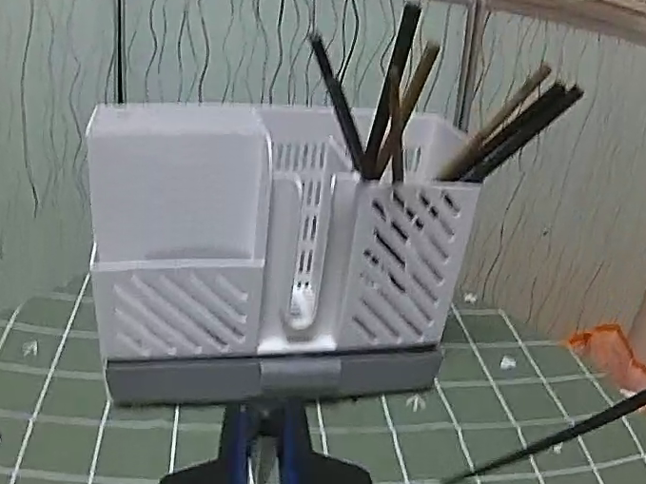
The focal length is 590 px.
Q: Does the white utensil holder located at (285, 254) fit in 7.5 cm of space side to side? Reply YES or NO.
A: NO.
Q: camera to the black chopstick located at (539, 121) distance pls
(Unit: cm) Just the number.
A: 30.5
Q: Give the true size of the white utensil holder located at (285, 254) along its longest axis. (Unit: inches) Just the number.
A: 9.3
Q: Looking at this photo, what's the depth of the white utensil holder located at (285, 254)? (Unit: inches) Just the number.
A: 14.0
